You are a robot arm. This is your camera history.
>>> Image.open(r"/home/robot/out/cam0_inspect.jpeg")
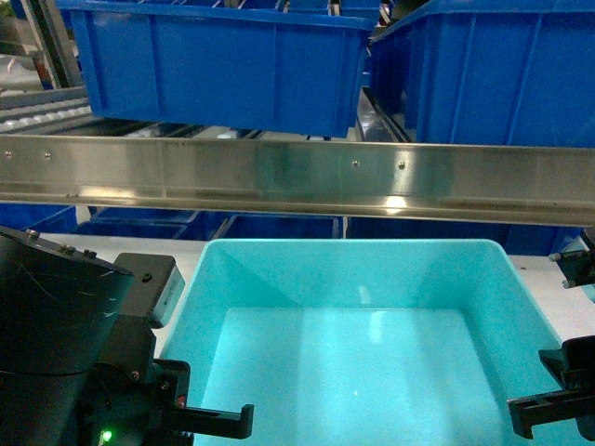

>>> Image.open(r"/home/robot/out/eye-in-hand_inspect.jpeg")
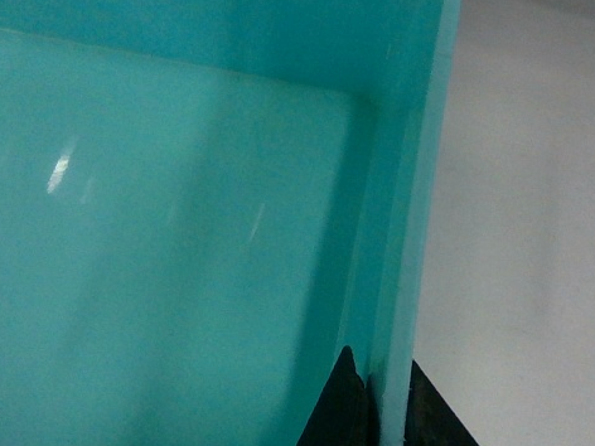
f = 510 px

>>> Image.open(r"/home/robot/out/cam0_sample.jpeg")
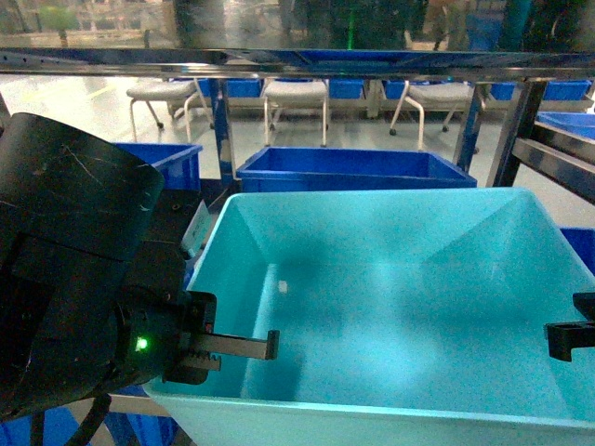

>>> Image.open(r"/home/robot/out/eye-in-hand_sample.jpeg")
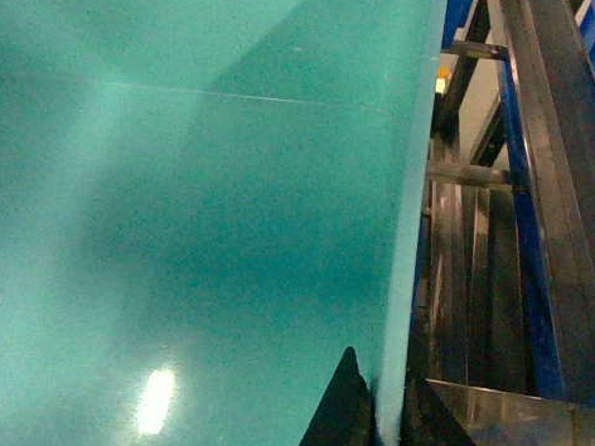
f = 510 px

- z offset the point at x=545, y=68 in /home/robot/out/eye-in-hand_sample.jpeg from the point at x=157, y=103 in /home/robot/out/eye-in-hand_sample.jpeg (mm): 257
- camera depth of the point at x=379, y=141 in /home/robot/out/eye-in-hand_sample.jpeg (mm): 213
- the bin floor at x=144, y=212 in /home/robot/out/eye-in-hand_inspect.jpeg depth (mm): 201
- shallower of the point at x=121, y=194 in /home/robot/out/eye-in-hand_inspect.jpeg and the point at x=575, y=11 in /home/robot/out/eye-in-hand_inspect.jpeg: point at x=121, y=194 in /home/robot/out/eye-in-hand_inspect.jpeg
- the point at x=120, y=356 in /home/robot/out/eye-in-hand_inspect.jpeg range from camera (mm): 180
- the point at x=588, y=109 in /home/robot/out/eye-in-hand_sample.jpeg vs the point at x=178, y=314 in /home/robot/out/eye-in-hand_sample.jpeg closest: point at x=178, y=314 in /home/robot/out/eye-in-hand_sample.jpeg
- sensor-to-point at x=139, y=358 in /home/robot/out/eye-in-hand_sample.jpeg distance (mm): 183
